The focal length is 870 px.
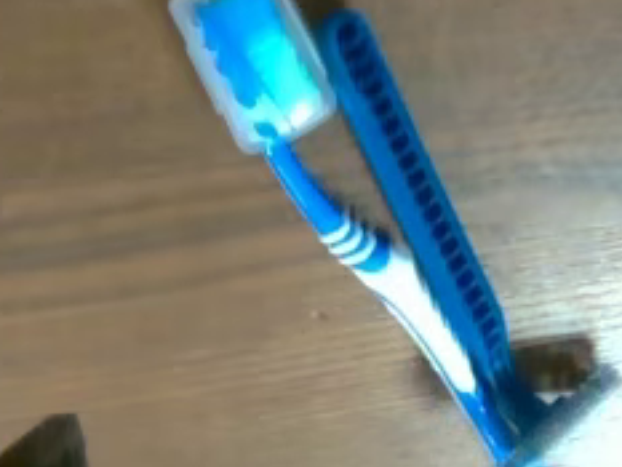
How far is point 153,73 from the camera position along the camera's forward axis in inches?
7.48

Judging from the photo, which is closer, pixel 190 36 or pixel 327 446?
pixel 190 36

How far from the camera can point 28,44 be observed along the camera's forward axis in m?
0.187

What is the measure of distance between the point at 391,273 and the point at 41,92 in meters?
0.087

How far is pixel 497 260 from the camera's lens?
0.681ft

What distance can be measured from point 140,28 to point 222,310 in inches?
2.70

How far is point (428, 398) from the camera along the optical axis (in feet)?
0.718

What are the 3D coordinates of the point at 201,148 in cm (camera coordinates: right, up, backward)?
(-2.4, 2.0, -19.6)

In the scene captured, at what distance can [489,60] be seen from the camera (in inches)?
7.54

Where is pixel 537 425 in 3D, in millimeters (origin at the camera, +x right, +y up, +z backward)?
(55, -46, -212)

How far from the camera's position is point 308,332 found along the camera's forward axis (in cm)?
21.2

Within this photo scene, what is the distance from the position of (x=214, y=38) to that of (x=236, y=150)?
0.029 meters

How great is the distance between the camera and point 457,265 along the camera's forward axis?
198mm

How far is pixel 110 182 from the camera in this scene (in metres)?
0.198

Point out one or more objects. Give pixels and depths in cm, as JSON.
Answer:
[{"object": "blue-and-white toothbrush", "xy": [343, 222], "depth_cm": 19.3}, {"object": "blue ridged stick", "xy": [409, 201], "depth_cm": 19.2}]

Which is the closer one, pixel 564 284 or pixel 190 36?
pixel 190 36

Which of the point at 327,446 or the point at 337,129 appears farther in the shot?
the point at 327,446

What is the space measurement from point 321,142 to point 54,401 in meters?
0.090
